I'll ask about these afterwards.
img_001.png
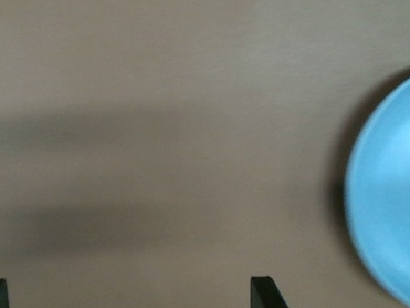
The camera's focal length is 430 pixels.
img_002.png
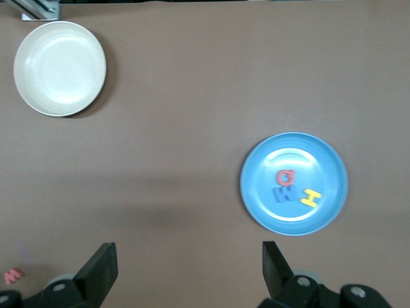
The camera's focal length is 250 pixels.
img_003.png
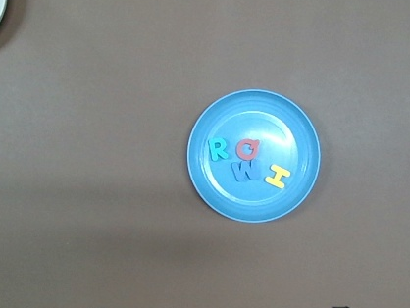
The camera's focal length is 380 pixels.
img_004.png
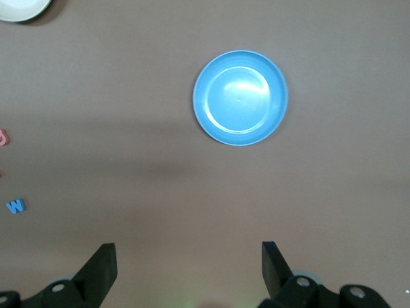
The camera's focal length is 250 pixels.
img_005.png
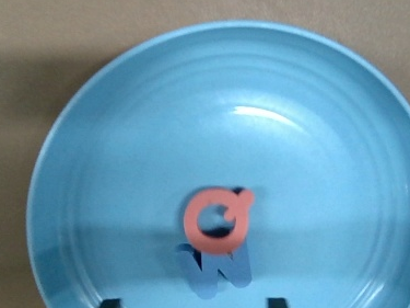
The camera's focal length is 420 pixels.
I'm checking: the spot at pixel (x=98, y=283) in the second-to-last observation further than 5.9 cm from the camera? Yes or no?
yes
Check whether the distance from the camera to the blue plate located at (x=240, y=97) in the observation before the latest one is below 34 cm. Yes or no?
no
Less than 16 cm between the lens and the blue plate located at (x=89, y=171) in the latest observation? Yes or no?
no
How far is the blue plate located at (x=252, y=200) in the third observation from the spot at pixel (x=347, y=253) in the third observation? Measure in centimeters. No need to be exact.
Approximately 17 cm.
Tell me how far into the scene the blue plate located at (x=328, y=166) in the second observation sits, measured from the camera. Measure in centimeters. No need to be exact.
Close to 48 cm.
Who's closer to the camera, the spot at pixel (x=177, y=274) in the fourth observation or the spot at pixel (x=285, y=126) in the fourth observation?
The spot at pixel (x=285, y=126) in the fourth observation is in front.
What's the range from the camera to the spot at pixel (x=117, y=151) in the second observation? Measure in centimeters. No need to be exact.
52 cm.
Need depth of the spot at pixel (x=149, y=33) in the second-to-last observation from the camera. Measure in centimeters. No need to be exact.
Its depth is about 52 cm.
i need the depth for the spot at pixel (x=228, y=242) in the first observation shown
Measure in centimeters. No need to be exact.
About 35 cm.
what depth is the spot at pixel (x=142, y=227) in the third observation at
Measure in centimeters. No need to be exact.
Roughly 61 cm.
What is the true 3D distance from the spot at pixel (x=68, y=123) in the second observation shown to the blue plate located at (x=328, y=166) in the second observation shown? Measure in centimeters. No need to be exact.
About 55 cm.
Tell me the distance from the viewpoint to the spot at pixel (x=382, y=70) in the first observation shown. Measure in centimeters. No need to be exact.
It's about 33 cm away.
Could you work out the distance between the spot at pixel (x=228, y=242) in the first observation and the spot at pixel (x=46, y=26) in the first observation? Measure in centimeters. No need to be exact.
About 22 cm.
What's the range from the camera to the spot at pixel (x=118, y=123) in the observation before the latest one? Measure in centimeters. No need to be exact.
Around 57 cm.
